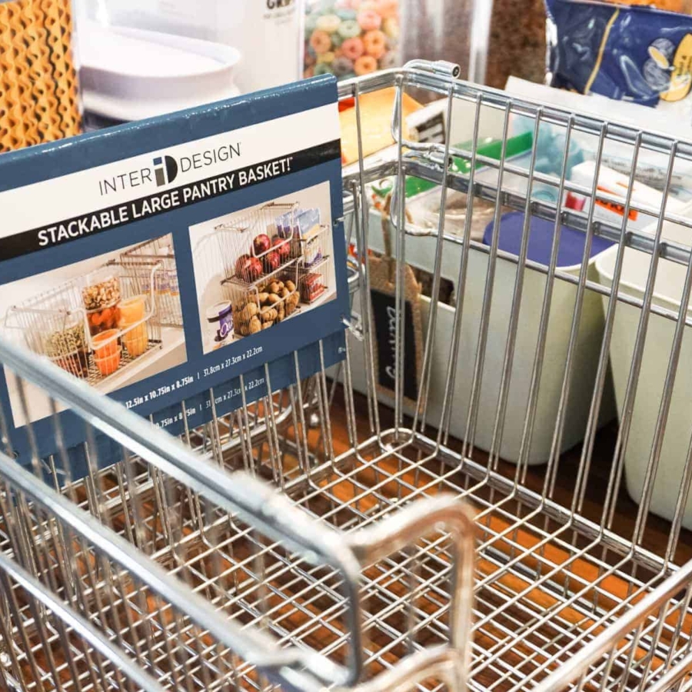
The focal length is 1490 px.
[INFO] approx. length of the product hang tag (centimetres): 17
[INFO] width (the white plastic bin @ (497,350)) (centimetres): 18
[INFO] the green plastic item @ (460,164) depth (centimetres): 125
